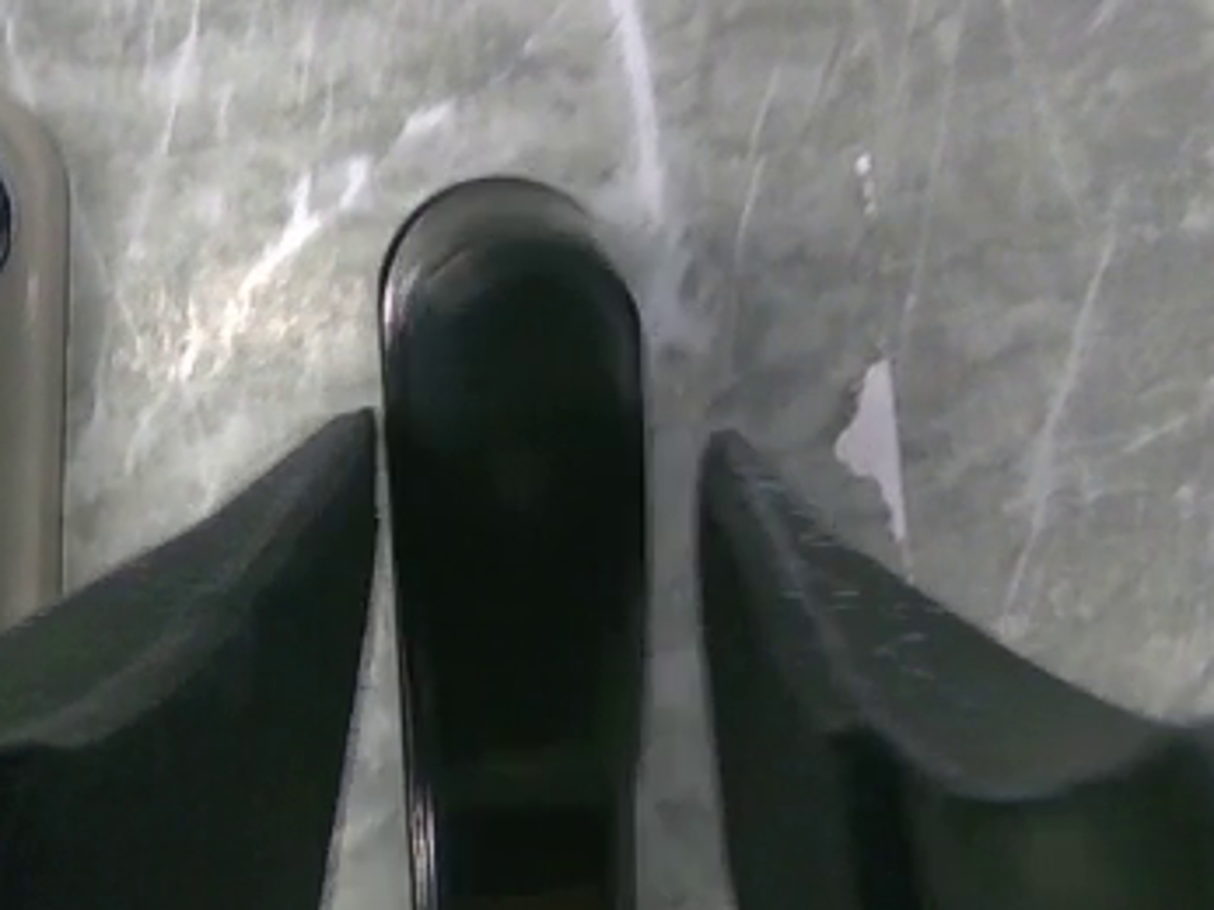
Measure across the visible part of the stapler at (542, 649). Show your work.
True size ≈ 2.6 cm
Endpoints: (401, 656), (642, 645)
Size in the image = √((642 - 401)² + (656 - 645)²) = 241 px
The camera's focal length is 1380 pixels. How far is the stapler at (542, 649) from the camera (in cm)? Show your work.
Depth = focal length × true size / size in the image = 1380 × 2.6 / 241 = 14.9 cm
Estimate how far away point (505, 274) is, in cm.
14.2
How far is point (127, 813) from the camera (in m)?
0.067
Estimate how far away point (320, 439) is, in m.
0.134
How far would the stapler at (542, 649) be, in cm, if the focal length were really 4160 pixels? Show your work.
Depth = focal length × true size / size in the image = 4160 × 2.6 / 241 = 44.9 cm
